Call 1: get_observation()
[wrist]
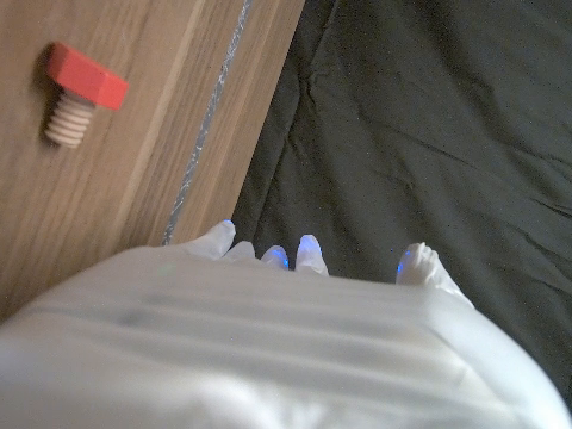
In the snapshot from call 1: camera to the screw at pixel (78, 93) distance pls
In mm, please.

105

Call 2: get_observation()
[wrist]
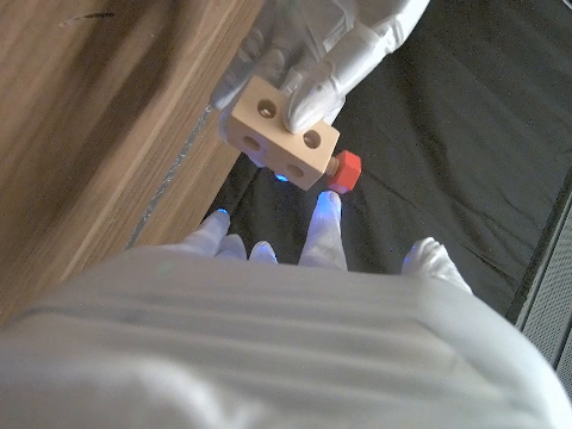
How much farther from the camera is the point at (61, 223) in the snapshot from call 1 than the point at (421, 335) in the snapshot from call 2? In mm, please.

77

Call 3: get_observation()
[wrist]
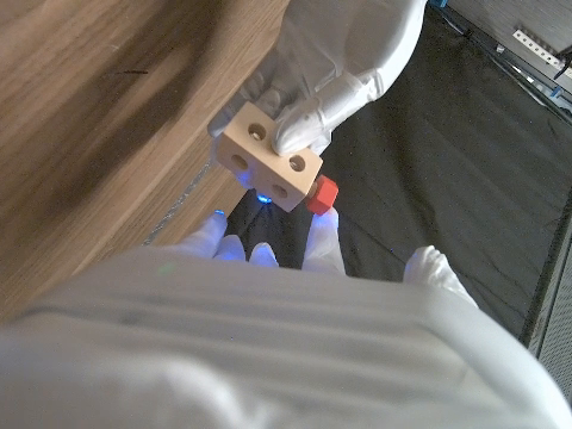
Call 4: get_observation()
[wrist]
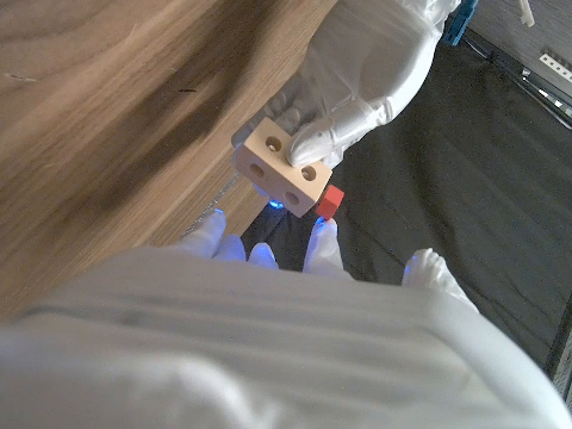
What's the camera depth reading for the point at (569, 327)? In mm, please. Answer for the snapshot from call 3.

1202

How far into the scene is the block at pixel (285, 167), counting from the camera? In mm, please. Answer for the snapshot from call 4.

194

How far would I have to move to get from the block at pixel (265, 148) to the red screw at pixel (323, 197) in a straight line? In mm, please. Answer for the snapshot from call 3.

49

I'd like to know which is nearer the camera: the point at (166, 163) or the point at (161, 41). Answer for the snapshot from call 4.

point at (161, 41)

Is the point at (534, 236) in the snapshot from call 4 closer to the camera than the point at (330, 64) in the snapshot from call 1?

Nope

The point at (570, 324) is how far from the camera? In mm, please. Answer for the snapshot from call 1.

538

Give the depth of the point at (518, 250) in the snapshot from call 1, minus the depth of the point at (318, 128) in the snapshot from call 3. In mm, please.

369

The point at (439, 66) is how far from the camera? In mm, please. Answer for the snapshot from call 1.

576

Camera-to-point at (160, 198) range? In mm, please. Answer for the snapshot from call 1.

225

